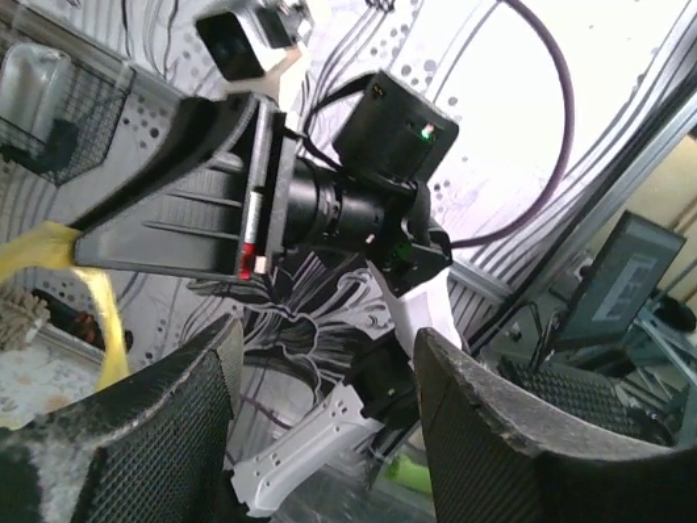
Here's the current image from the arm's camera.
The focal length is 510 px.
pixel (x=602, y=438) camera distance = 7 centimeters
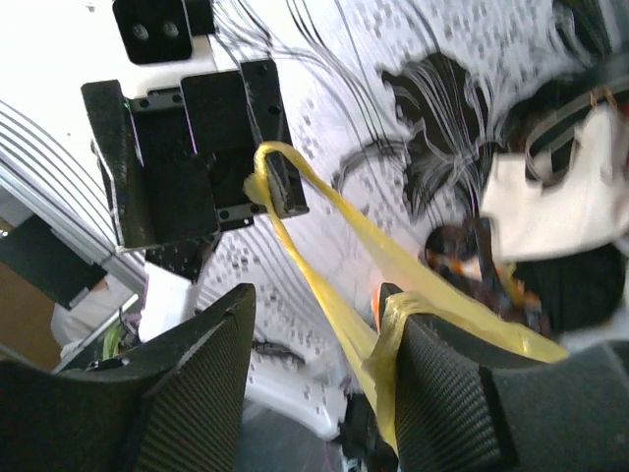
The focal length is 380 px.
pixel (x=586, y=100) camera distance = 61 centimeters
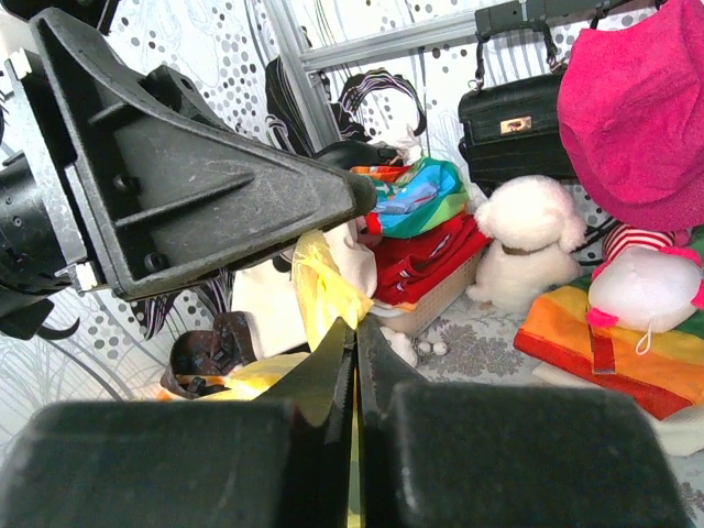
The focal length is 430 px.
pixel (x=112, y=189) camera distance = 15 centimeters
